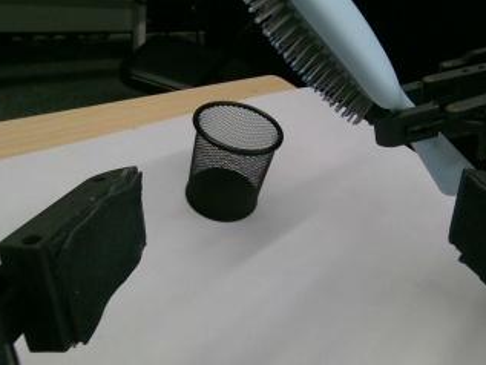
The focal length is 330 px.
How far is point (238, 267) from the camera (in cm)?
32.3
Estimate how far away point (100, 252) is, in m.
0.073
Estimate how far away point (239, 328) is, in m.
0.278
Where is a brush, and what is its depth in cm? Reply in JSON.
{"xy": [318, 31], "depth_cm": 16.3}
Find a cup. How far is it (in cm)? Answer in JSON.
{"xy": [238, 138], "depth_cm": 38.1}
